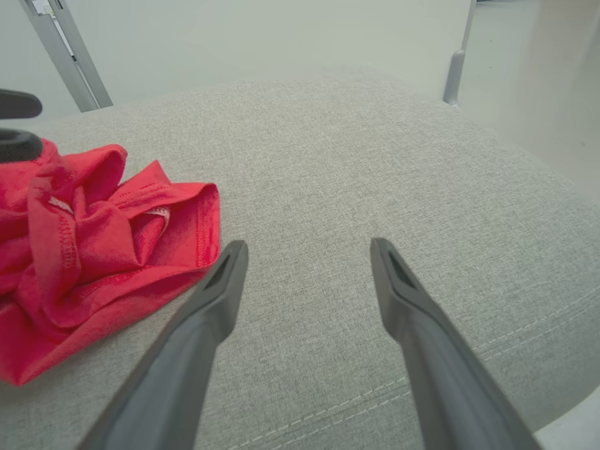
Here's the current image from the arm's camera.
**Point to the garment, then give the depth in inches.**
(54, 249), 5.8 inches

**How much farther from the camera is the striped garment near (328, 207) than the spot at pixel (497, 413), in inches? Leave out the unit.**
can't see any striped garment

**Checking: how far is the spot at pixel (183, 222) from my camera right now, in inches? Leave out the unit.**
8.5

**So is the spot at pixel (519, 334) further from the camera than 10 inches, would you say?**
no

